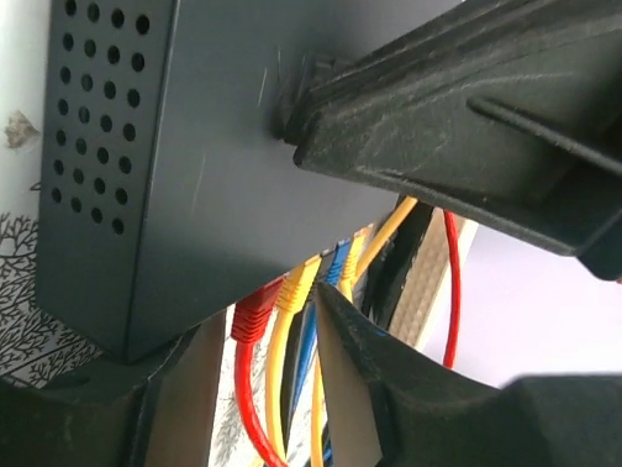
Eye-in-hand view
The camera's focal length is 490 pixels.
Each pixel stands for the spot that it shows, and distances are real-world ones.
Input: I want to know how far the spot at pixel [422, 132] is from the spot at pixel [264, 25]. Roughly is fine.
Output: Around 0.04 metres.
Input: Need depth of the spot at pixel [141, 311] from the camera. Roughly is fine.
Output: That's 0.08 metres.
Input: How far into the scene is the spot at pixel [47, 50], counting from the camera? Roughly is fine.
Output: Looks like 0.07 metres.
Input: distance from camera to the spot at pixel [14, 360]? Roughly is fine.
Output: 0.09 metres.
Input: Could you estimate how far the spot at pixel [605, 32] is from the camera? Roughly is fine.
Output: The depth is 0.09 metres.
